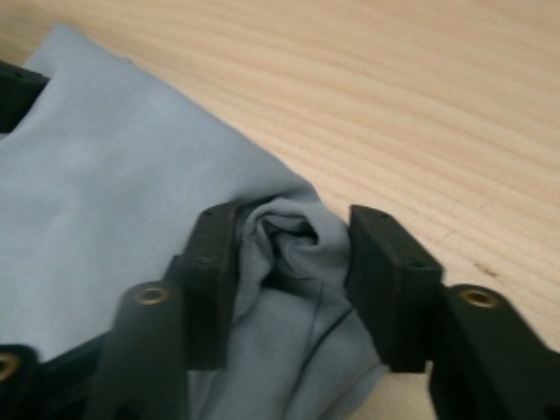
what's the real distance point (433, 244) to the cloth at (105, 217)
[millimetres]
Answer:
118 mm
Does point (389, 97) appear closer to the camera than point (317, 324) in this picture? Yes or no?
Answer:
no
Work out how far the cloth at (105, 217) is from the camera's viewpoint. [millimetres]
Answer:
128 mm
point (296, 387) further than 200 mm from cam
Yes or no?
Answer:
no
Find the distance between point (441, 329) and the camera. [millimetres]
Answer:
69 mm
